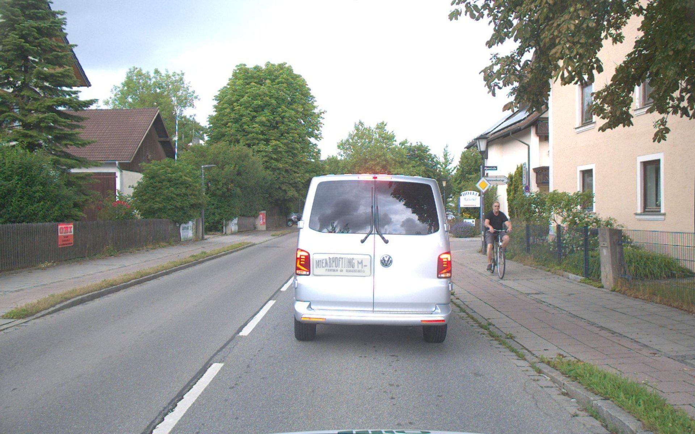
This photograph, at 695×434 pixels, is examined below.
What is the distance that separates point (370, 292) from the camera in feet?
20.8

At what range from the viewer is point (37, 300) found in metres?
9.73

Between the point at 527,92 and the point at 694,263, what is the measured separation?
9066 millimetres

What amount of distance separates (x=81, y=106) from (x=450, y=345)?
15335mm

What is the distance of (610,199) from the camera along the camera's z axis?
1801 cm

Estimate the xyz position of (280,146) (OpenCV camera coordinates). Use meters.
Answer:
(-6.15, -5.38, 49.38)

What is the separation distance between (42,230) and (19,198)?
3.46ft

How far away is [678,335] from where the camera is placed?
23.1 feet

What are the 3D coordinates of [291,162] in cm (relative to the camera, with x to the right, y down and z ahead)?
(-538, -423, 5084)

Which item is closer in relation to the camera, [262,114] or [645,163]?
[645,163]

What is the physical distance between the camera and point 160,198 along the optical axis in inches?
995

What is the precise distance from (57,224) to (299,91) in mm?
39886

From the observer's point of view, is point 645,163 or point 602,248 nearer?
point 602,248

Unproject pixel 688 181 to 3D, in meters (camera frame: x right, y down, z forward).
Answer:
(8.20, -0.76, 14.30)

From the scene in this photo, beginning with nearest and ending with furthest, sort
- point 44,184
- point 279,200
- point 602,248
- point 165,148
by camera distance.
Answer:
point 602,248, point 44,184, point 165,148, point 279,200

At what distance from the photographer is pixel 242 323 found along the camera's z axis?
27.1 feet

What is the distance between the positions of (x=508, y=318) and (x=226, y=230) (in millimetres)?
31459

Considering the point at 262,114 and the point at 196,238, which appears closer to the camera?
the point at 196,238

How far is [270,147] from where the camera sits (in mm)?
48923

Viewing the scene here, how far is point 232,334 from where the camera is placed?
7403 millimetres

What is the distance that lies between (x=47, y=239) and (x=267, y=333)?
10.0m

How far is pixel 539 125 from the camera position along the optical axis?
1527 inches

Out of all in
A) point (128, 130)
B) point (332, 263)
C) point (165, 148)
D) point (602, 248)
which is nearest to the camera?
point (332, 263)
